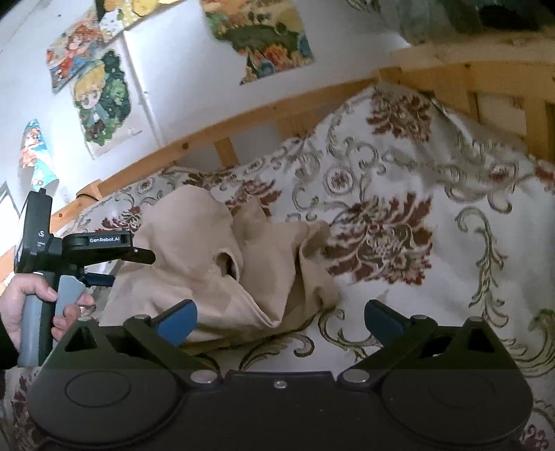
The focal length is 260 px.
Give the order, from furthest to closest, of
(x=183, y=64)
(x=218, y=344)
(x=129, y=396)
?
(x=183, y=64) → (x=218, y=344) → (x=129, y=396)

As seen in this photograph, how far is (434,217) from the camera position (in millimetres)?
263

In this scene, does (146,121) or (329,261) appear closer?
(329,261)

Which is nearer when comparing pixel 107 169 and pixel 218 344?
pixel 218 344

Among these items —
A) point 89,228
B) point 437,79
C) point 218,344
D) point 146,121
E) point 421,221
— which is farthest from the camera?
point 146,121

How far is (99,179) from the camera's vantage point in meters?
0.775

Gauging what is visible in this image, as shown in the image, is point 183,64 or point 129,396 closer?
point 129,396

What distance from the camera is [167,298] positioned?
0.221 metres

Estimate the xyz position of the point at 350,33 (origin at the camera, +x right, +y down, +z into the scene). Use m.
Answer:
(0.211, -0.626, 0.581)

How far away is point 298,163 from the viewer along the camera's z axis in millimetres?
537

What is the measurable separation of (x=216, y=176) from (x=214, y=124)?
0.158 meters

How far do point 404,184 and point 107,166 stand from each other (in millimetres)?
928

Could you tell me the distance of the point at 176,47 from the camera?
0.594 meters

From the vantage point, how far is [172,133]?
730 mm

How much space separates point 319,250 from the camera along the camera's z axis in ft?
1.102

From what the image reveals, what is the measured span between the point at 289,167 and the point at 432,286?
407 mm

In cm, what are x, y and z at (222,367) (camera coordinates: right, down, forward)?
(-5.7, 12.4, 22.4)

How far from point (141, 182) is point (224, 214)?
17.29 inches

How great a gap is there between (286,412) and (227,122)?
743mm

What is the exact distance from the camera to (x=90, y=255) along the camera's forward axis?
21.3 cm

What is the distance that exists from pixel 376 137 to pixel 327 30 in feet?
1.485

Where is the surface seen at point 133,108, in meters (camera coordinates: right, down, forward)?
(-0.488, -0.434, 0.675)

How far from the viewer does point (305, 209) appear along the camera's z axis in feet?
1.491
